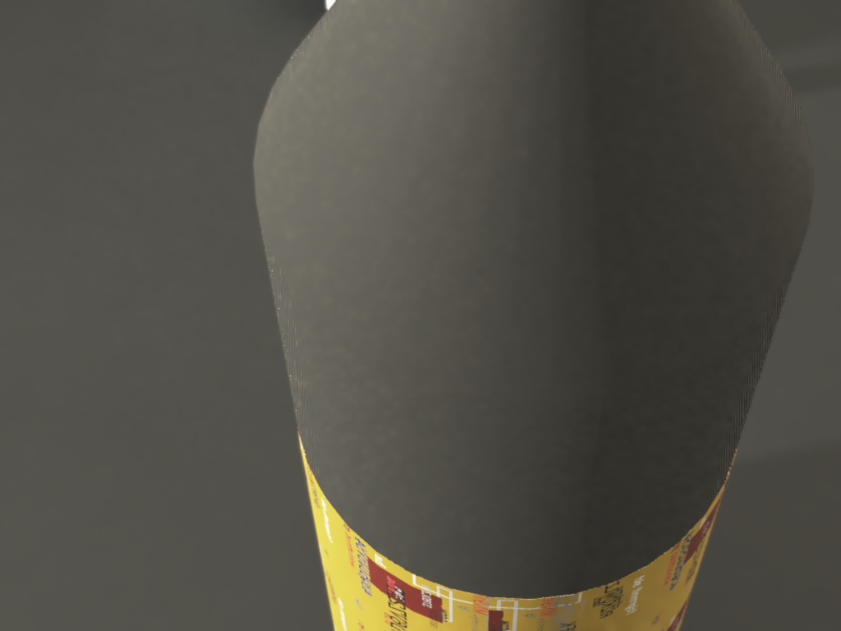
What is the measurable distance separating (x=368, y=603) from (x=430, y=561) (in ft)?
0.152

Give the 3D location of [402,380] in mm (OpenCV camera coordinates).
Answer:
(-3, 10, 242)

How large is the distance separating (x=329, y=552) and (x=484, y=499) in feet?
0.279

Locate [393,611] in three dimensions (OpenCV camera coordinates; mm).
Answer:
(-5, 59, 330)

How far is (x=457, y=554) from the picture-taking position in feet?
0.949

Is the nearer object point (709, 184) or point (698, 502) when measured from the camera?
point (709, 184)

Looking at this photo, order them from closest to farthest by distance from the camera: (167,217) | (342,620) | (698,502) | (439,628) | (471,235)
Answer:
1. (471,235)
2. (698,502)
3. (439,628)
4. (342,620)
5. (167,217)

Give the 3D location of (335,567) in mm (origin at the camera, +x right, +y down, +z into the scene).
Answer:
(-18, 53, 345)

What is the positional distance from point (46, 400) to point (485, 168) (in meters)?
0.313

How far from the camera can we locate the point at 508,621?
313 mm

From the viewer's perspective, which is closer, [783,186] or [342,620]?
[783,186]

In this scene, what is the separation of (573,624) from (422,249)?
0.116 m

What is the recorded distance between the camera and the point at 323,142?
236 mm

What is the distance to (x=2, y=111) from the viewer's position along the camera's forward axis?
0.561 m

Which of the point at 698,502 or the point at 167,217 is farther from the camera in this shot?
the point at 167,217

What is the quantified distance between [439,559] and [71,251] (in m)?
0.271

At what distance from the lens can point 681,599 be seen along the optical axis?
0.352m

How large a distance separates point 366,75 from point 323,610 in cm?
26.8

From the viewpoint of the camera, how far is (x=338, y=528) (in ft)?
1.047

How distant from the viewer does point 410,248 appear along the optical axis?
229mm

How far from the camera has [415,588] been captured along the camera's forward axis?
0.311m

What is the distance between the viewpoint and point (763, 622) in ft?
1.514

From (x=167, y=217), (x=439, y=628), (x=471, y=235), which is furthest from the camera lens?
(x=167, y=217)
